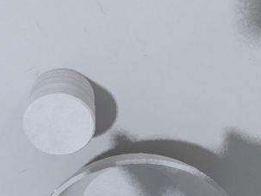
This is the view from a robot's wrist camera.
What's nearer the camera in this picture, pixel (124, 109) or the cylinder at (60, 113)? the cylinder at (60, 113)
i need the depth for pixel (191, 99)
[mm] 253mm
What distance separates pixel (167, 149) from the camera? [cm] 26.9cm
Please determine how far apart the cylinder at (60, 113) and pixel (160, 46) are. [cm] 6.8cm
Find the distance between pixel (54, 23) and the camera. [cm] 22.2cm
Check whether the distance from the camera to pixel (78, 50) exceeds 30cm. no
